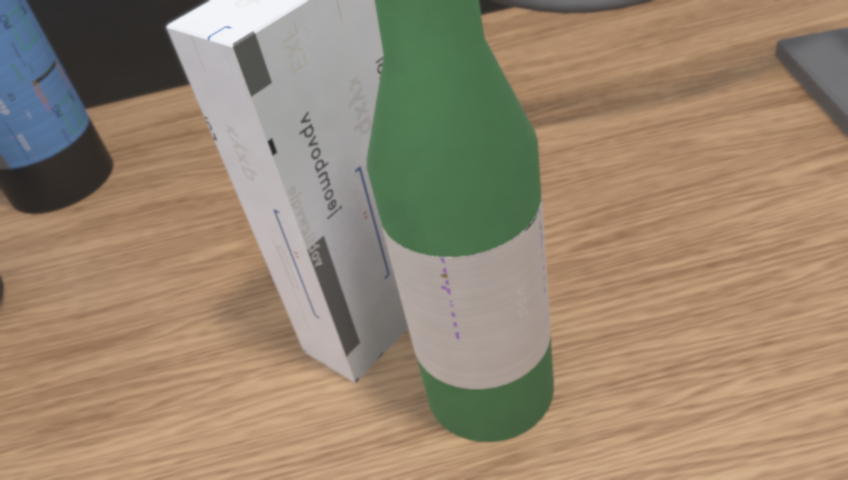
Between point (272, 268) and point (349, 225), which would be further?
point (272, 268)

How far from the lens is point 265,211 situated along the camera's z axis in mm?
302

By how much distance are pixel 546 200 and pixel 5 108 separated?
34.1 cm

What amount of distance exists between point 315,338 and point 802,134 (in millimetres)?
316

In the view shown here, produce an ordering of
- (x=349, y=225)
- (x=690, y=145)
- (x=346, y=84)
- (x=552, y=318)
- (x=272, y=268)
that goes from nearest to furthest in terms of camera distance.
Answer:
1. (x=346, y=84)
2. (x=349, y=225)
3. (x=272, y=268)
4. (x=552, y=318)
5. (x=690, y=145)

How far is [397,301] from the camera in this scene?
14.36 inches

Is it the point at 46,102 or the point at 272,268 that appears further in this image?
the point at 46,102

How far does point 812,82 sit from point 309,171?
1.145 feet

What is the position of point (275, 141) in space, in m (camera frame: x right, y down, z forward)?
(-0.054, -0.036, 0.267)

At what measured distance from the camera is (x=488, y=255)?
0.25 m

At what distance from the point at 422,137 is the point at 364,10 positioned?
8.0 cm

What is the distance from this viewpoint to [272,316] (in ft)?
1.33

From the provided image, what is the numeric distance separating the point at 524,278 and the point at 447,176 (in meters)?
0.06

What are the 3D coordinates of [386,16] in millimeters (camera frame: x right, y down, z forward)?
(-11, -64, 212)

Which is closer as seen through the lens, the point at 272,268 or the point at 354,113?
the point at 354,113

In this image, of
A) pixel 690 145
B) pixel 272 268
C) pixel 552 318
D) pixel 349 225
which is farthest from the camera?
pixel 690 145

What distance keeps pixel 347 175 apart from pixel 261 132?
51 millimetres

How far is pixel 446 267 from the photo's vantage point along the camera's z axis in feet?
0.83

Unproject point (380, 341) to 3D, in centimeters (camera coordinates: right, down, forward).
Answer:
(-2.2, 5.0, 36.5)

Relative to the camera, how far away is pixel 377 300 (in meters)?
0.35

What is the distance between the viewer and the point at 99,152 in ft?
1.72

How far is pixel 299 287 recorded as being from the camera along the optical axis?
33.0 centimetres

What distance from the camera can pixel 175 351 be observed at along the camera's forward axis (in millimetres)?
396
